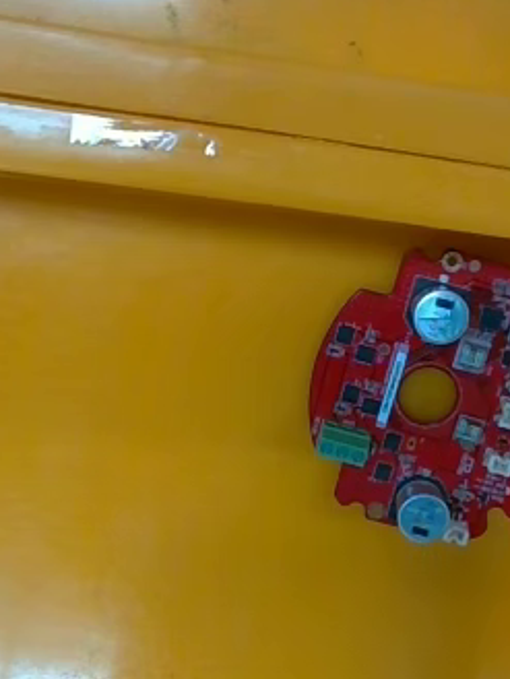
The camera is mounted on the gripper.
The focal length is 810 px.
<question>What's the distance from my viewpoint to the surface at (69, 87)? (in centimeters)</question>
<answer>About 17.9 centimeters</answer>
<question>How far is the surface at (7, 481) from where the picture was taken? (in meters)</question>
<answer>About 0.265 meters</answer>
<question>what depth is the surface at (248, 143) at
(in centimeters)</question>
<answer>About 18.2 centimeters</answer>
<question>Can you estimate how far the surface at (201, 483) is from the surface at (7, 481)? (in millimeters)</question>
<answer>About 63 millimeters</answer>
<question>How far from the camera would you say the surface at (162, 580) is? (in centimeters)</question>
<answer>About 27.5 centimeters</answer>
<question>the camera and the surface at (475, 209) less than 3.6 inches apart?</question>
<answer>No</answer>
